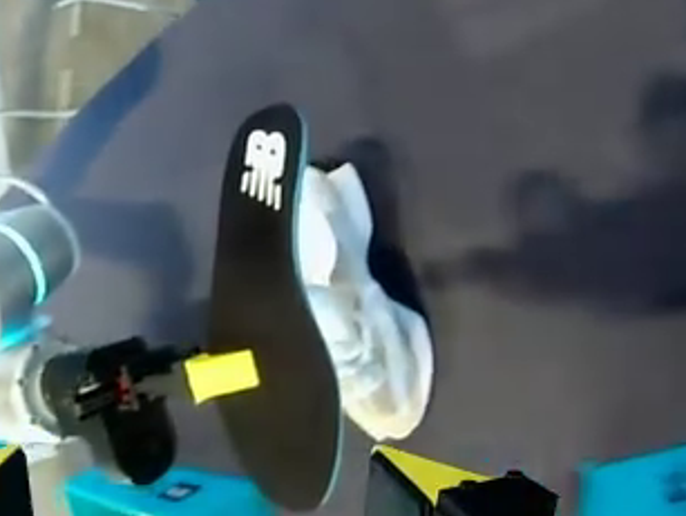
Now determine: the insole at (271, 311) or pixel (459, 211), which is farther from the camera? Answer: pixel (459, 211)
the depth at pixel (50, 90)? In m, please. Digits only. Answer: 2.023
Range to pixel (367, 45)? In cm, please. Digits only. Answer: 46.3
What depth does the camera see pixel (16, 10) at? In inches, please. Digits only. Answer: 85.7
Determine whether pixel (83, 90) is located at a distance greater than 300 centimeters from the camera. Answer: No.
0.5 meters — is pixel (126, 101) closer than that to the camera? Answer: No.
